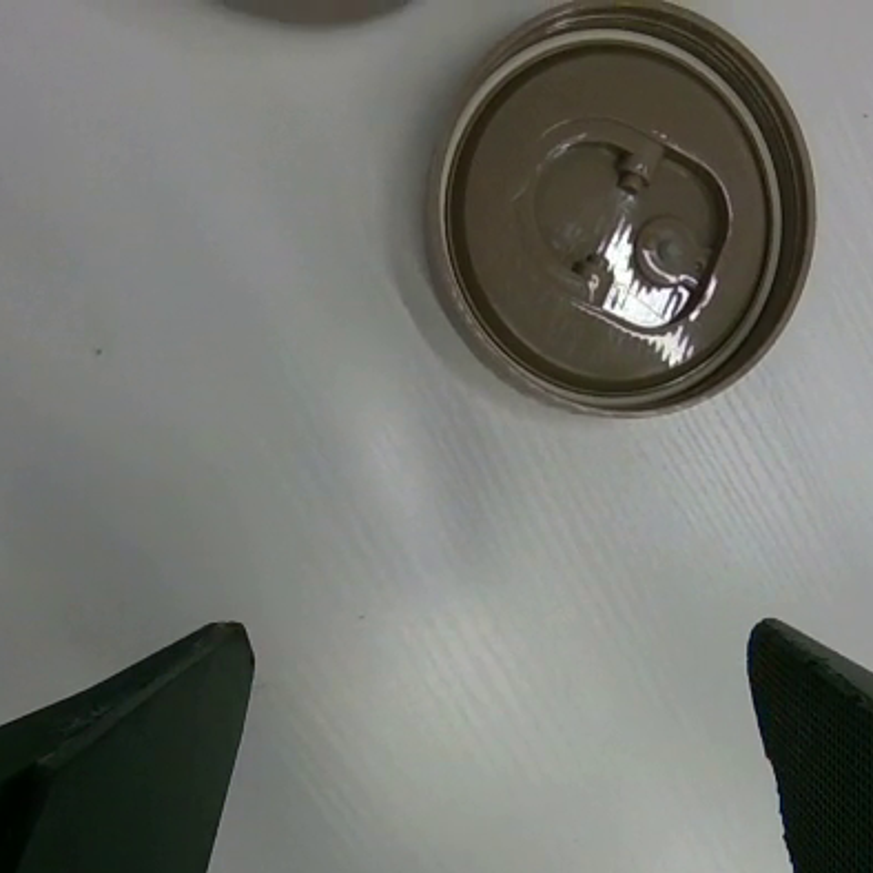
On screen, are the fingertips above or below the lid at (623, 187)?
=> below
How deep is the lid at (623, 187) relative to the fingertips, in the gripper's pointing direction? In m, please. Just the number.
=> 0.162
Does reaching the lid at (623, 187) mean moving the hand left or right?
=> right
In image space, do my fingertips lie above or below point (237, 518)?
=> below
